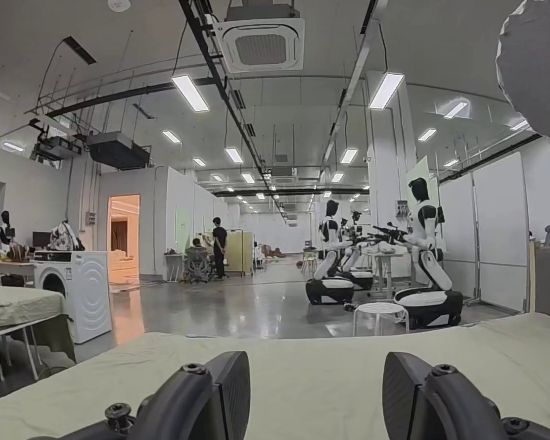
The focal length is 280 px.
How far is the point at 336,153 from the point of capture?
27.844 feet

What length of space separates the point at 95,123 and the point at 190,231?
4.31m

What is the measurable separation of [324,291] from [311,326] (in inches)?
39.54

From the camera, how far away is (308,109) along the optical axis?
780.9 centimetres

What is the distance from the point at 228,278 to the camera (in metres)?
7.62

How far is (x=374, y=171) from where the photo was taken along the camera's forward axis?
627.3 centimetres

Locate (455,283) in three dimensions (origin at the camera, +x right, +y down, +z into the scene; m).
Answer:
(2.704, 0.956, 3.555)

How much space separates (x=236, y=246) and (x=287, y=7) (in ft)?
21.04

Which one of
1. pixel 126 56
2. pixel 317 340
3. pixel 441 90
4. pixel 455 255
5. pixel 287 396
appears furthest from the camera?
pixel 441 90

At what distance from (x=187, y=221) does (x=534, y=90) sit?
27.383 ft

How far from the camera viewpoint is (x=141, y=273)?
7102 mm

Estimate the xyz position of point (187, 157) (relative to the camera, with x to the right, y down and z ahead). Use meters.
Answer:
(-2.902, -2.036, 8.862)

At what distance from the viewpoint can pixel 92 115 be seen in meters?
6.50

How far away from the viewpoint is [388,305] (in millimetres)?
1721

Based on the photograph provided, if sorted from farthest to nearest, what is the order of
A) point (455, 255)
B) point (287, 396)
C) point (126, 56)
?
point (126, 56) → point (455, 255) → point (287, 396)

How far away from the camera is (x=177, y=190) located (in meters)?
7.79

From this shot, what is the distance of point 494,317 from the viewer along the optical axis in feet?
7.50

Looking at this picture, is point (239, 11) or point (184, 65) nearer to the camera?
point (239, 11)

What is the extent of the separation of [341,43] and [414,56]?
1772 mm

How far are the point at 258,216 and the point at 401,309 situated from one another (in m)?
7.06

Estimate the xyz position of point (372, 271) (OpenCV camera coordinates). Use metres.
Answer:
(1.939, 1.029, 5.302)

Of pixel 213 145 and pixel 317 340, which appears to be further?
pixel 213 145

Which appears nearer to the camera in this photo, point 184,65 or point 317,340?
point 317,340
